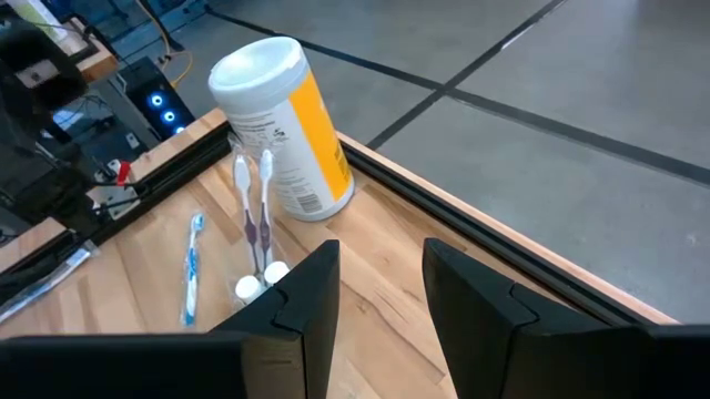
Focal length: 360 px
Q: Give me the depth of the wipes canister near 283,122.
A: 37.5cm
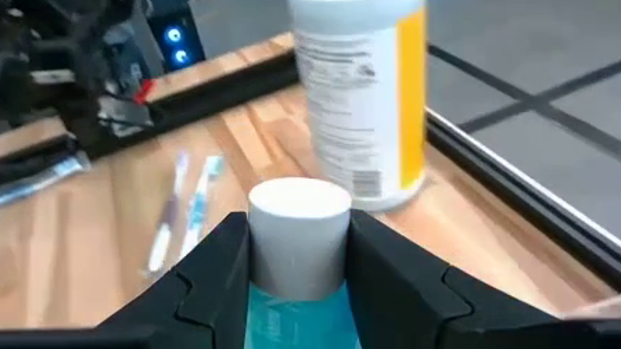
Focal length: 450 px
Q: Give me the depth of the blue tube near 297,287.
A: 9.6cm
